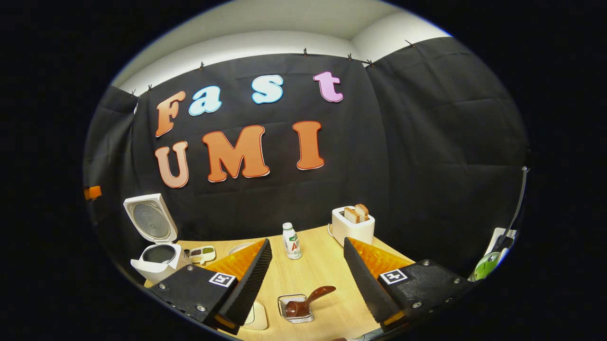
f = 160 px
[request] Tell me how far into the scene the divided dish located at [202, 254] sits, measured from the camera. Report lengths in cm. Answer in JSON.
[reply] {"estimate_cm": 50.3}
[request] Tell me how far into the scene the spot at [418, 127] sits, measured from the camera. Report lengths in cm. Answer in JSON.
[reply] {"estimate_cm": 75.8}
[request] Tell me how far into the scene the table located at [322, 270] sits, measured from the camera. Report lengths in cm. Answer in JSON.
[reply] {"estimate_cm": 43.1}
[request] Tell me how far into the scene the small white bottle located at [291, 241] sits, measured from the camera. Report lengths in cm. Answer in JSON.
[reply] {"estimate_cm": 50.3}
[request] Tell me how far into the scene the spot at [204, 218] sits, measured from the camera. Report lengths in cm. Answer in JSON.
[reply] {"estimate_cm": 75.7}
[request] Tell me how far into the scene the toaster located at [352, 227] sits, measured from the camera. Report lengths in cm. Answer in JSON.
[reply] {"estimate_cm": 49.3}
